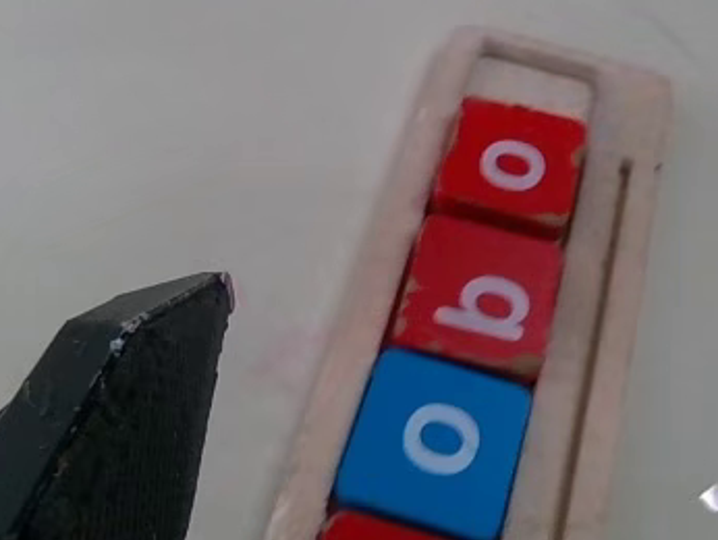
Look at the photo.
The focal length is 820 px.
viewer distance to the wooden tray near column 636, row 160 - 0.196 meters
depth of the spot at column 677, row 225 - 0.191 meters
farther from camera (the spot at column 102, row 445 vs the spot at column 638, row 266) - the spot at column 638, row 266
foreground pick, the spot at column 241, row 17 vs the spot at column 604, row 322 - the spot at column 604, row 322
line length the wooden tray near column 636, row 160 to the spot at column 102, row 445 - 0.160 meters
